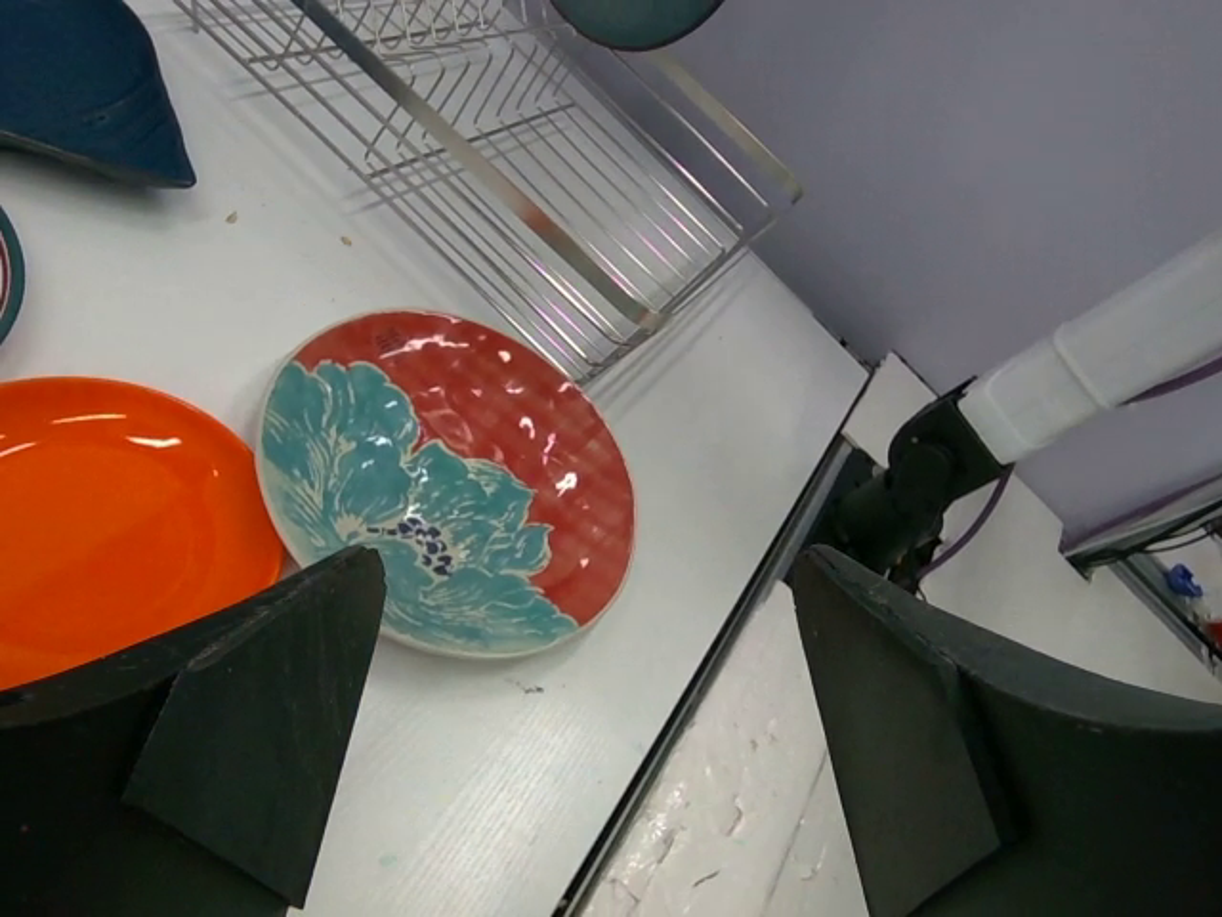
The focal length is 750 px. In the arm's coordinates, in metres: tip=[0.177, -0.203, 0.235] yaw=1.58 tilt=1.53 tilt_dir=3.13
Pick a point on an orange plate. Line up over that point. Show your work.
Orange plate: at (138, 530)
Spot straight below the gripper: (319, 792)
Error right in the image ≈ -0.099 m
Error up in the image ≈ 0.093 m
Image right, in the arm's axes = (cos(yaw), sin(yaw)) = (cos(1.58), sin(1.58)) = (-0.009, 1.000)
Image up, in the arm's axes = (-sin(yaw), cos(yaw)) = (-1.000, -0.009)
Move = error right · image right + error up · image up = -0.099 · (-0.009, 1.000) + 0.093 · (-1.000, -0.009) = (-0.092, -0.100) m
Target = tip + move = (0.177, -0.203) + (-0.092, -0.100) = (0.085, -0.303) m
Distance to move = √((-0.092)² + (-0.100)²) = 0.136 m
Already lined up (within 0.02 m)? 0.136 ≥ 0.02, so no
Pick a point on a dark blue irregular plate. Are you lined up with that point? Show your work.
Dark blue irregular plate: at (83, 90)
Spot straight below the gripper: (319, 792)
Error right in the image ≈ -0.209 m
Error up in the image ≈ 0.337 m
Image right, in the arm's axes = (cos(yaw), sin(yaw)) = (cos(1.58), sin(1.58)) = (-0.009, 1.000)
Image up, in the arm's axes = (-sin(yaw), cos(yaw)) = (-1.000, -0.009)
Move = error right · image right + error up · image up = -0.209 · (-0.009, 1.000) + 0.337 · (-1.000, -0.009) = (-0.335, -0.212) m
Target = tip + move = (0.177, -0.203) + (-0.335, -0.212) = (-0.158, -0.415) m
Distance to move = √((-0.335)² + (-0.212)²) = 0.396 m
Lined up (within 0.02 m)? 0.396 ≥ 0.02, so no
